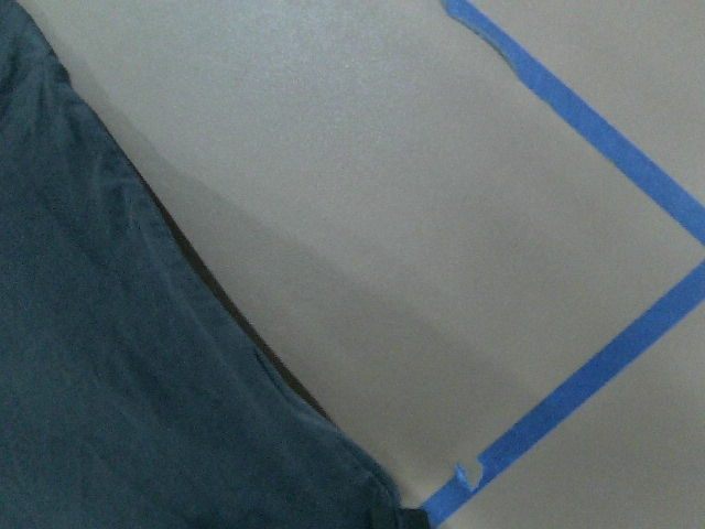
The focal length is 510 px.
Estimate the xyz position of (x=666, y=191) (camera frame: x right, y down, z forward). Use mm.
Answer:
(116, -26, 188)

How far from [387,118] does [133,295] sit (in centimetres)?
13.7

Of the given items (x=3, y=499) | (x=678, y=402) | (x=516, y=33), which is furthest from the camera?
(x=3, y=499)

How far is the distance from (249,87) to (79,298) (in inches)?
4.93

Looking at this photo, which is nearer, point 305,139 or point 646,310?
point 646,310

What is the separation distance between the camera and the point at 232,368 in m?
0.210

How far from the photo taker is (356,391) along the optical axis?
0.691 ft

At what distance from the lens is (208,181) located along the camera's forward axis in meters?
0.235

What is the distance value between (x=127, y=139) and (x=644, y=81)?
228mm

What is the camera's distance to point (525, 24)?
0.673ft

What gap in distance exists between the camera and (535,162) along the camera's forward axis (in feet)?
0.657

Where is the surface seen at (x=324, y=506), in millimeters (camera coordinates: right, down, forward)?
(-11, 91, 191)

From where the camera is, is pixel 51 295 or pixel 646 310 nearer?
pixel 646 310

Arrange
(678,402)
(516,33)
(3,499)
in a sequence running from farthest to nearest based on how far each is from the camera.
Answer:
(3,499)
(516,33)
(678,402)

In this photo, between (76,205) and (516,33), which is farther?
(76,205)

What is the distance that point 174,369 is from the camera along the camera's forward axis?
0.218 m

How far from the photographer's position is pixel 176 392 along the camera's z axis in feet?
0.710

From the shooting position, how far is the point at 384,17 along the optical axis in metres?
0.220

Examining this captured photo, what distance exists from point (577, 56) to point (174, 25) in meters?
0.184

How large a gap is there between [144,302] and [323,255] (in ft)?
0.272

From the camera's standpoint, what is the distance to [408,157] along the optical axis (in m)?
0.213

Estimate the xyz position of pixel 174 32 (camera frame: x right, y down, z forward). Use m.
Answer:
(-0.087, -0.112, 0.246)

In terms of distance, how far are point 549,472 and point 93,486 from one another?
19.0cm
